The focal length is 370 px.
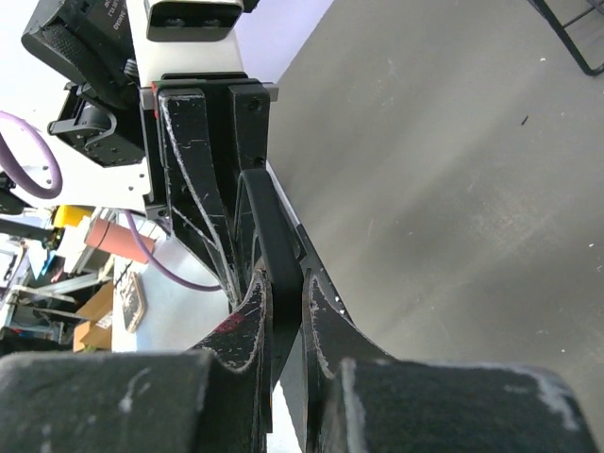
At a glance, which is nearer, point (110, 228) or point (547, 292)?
point (547, 292)

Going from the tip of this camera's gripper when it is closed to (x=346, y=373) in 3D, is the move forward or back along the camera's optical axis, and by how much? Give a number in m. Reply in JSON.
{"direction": "back", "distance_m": 0.107}

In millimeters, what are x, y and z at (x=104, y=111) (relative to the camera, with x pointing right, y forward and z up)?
(-152, 283, 91)

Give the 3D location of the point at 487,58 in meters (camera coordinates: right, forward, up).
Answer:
(0.178, 0.352, 0.164)

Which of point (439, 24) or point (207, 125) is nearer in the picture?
point (207, 125)

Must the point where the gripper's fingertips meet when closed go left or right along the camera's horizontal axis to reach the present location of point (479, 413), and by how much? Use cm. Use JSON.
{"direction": "right", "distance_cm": 1.9}

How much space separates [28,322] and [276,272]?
335.4 centimetres

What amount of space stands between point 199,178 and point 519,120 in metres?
0.27

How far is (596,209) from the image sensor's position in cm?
25.0

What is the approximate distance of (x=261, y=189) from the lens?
0.16 meters

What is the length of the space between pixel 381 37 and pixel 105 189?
39.5 cm

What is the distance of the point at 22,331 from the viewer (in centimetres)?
267.4

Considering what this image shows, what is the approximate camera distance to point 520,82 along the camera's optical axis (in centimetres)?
32.0

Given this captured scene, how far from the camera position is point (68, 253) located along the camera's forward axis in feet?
4.03

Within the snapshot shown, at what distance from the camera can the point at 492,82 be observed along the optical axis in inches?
13.40

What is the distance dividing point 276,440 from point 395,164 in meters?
0.32

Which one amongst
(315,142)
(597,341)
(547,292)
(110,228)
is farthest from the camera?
(110,228)

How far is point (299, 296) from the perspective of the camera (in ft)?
0.43

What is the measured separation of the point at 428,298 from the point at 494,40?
256 millimetres

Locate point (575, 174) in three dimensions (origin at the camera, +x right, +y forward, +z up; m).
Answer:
(0.199, 0.266, 0.040)

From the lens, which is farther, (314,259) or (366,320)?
(314,259)

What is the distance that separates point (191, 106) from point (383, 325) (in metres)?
0.26

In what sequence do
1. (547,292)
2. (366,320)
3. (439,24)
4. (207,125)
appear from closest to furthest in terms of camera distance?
(207,125), (547,292), (366,320), (439,24)

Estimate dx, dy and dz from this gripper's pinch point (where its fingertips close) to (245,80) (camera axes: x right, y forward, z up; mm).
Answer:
(-28, 59, 104)

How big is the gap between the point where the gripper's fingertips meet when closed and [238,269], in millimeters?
66

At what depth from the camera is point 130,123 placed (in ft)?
0.96

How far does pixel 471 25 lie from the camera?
0.38 meters
